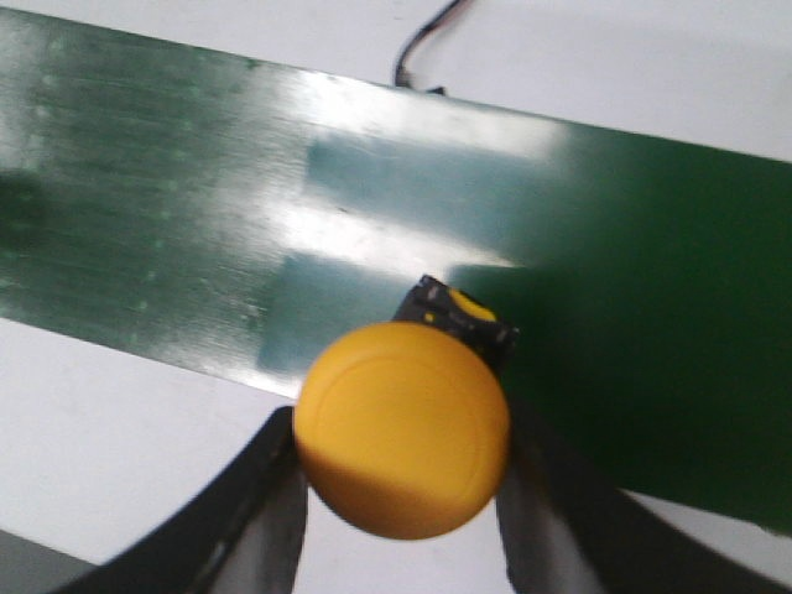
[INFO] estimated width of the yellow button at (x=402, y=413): 3.5 centimeters
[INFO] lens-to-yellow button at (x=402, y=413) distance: 9.9 centimeters
